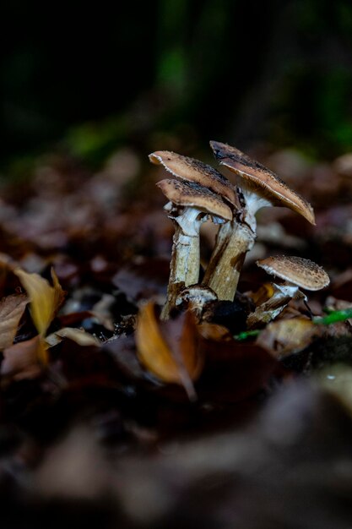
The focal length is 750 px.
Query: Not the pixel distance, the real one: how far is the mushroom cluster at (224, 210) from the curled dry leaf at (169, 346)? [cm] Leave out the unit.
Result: 9
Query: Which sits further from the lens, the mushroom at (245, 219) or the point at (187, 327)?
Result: mushroom at (245, 219)
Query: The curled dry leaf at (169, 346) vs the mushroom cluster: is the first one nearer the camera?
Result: yes
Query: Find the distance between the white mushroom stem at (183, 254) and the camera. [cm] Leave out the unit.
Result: 43
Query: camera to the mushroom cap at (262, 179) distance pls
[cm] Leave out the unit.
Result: 40
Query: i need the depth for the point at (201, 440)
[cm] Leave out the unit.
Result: 31
